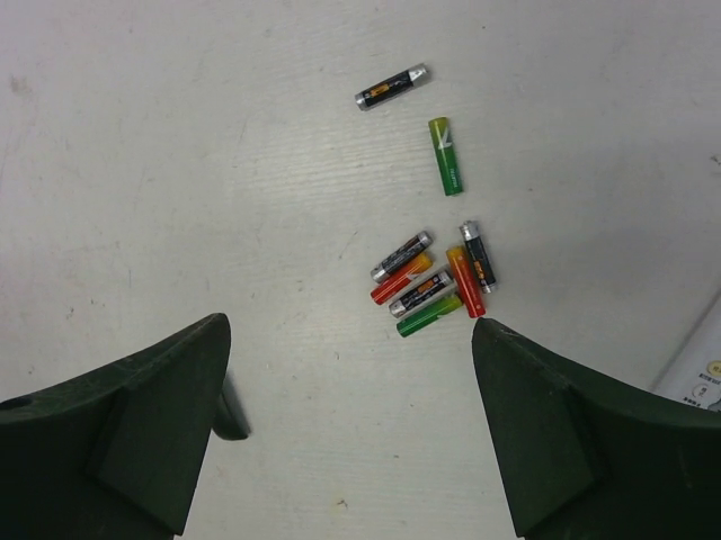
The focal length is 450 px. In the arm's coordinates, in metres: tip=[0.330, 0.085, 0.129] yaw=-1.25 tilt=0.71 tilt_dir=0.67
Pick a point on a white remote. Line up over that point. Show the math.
White remote: at (697, 362)
Spot straight below the gripper: (408, 259)
Gap right in the picture ≈ 0.151 m
Gap up in the picture ≈ -0.043 m
Picture right, in the arm's axes = (cos(yaw), sin(yaw)) = (cos(-1.25), sin(-1.25)) = (0.315, -0.949)
Picture up, in the arm's axes = (-sin(yaw), cos(yaw)) = (0.949, 0.315)
Move = gap right × picture right + gap up × picture up = 0.151 × (0.315, -0.949) + (-0.043) × (0.949, 0.315) = (0.007, -0.157) m
Target = tip + move = (0.330, 0.085) + (0.007, -0.157) = (0.337, -0.072) m
Distance to move = √(0.007² + (-0.157)²) = 0.157 m
Lined up to begin with (within 0.02 m)? 0.157 ≥ 0.02, so no
